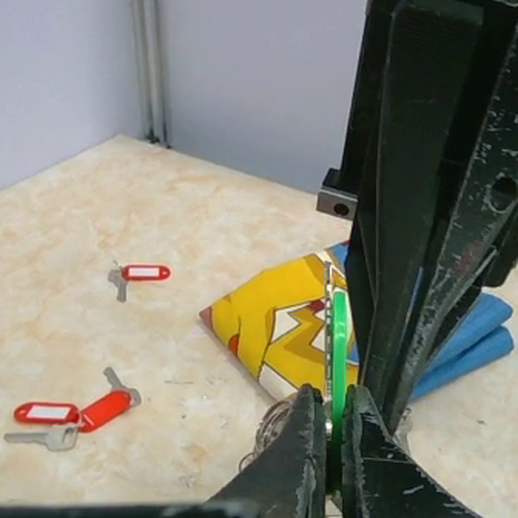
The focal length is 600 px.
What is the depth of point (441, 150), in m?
0.16
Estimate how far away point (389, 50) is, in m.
0.16
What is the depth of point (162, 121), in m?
0.92
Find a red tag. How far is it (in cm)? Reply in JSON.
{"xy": [108, 407], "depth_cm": 47.9}
